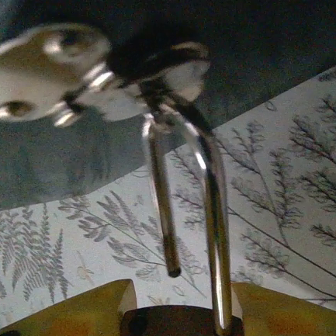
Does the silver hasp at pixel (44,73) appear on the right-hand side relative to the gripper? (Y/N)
N
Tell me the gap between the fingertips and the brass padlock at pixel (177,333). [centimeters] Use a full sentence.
The gap from the gripper tips to the brass padlock at pixel (177,333) is around 1.5 centimeters.
